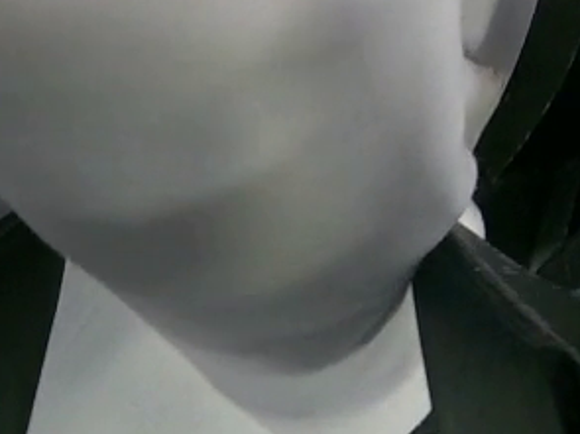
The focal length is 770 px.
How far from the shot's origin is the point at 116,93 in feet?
0.303

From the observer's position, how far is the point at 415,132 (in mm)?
117

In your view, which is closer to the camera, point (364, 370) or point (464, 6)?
point (364, 370)

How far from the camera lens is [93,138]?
0.318 ft

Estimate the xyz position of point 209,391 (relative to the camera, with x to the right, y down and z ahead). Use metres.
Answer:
(-0.022, 0.046, 0.210)

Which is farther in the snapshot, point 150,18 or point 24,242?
point 24,242

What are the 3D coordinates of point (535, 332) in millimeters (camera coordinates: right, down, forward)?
(27, 13, 89)

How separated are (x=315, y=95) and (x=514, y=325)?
39 mm

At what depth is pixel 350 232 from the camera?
0.123m

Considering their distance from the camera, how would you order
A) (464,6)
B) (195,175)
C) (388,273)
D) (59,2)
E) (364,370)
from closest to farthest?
(59,2)
(195,175)
(388,273)
(364,370)
(464,6)

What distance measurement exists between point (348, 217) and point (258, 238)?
15mm

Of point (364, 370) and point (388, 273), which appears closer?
point (388, 273)

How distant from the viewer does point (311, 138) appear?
0.357ft

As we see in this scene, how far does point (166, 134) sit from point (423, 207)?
0.049 metres

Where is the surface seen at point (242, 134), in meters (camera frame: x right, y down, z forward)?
(-0.006, -0.011, 0.103)

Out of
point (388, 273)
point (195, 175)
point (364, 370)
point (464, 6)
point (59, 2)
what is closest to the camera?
point (59, 2)

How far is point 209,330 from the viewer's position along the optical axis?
130mm

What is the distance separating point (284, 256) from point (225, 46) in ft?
0.127

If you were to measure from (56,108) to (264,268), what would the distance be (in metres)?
0.042

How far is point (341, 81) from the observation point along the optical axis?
106 mm

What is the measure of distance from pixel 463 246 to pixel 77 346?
0.093 m

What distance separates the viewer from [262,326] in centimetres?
13.1

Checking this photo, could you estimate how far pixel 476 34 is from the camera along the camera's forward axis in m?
0.229
